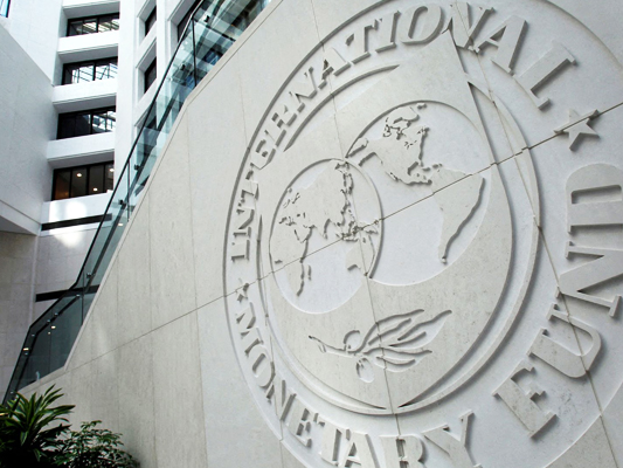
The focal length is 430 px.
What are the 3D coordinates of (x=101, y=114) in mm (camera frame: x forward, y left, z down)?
(16696, 8100, -4613)

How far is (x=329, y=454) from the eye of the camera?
9.12 ft

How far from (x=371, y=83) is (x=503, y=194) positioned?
129 cm

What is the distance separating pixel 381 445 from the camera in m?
2.54

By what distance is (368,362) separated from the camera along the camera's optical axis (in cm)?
273

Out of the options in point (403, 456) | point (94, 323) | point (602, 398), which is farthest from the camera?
point (94, 323)

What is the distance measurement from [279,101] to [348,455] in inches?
110

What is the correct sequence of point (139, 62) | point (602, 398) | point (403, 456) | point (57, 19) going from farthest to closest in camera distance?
point (57, 19) > point (139, 62) > point (403, 456) > point (602, 398)

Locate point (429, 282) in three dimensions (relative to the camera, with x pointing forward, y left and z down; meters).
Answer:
(2.50, -0.68, 0.28)

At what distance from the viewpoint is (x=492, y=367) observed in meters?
2.14

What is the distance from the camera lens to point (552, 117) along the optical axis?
2.09 meters

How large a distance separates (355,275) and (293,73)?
1823 mm

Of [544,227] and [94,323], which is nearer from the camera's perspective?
[544,227]

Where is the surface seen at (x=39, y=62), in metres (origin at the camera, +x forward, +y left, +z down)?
(16.35, 10.26, -6.45)

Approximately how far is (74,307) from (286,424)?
219 inches

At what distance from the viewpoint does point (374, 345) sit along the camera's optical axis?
2.72 metres

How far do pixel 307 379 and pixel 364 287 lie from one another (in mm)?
793

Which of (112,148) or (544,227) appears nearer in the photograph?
(544,227)

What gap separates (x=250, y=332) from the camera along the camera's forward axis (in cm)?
359

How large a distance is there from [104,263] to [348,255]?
15.9ft

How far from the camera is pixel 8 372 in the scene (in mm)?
12560

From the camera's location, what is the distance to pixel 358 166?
300 centimetres

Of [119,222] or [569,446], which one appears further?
[119,222]
